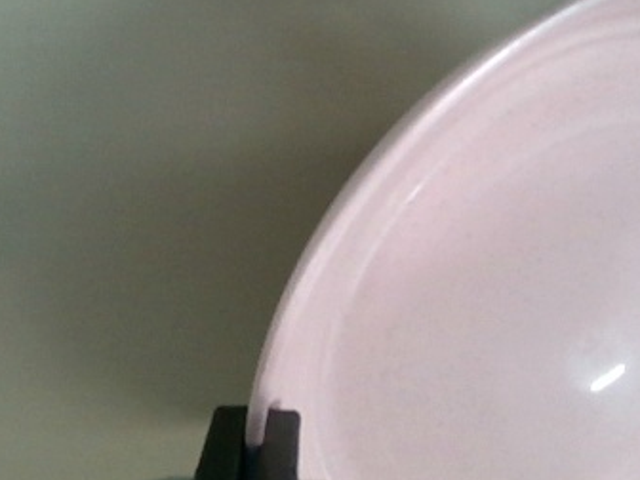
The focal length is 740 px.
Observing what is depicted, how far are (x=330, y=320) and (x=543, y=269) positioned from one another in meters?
0.055

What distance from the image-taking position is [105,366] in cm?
33.0

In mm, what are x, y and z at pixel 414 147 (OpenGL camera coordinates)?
(18, 18, -139)

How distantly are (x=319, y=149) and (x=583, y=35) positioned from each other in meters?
0.165

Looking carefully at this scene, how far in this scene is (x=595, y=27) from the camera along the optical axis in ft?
0.478

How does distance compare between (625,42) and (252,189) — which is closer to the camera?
(625,42)

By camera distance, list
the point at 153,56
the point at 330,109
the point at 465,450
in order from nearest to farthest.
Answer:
the point at 465,450 < the point at 153,56 < the point at 330,109

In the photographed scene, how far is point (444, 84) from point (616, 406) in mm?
118

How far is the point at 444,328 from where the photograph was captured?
0.179m

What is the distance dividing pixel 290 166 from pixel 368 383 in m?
0.142

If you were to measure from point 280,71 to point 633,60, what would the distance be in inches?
6.14

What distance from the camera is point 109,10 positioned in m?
0.265

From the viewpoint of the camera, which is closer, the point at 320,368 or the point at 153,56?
the point at 320,368

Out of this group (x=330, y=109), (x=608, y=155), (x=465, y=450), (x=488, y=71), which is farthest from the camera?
(x=330, y=109)

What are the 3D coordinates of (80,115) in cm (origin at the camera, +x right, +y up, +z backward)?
(-9.2, 4.8, -28.0)

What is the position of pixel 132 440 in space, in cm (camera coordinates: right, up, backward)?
(-8.8, -9.4, -35.0)

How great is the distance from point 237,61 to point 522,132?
0.151m

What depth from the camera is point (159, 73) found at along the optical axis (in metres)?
0.278

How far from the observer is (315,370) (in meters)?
0.169

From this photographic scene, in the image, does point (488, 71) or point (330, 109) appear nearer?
point (488, 71)

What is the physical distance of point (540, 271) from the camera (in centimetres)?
17.9

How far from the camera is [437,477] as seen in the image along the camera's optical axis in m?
0.199

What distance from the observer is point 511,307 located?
182mm
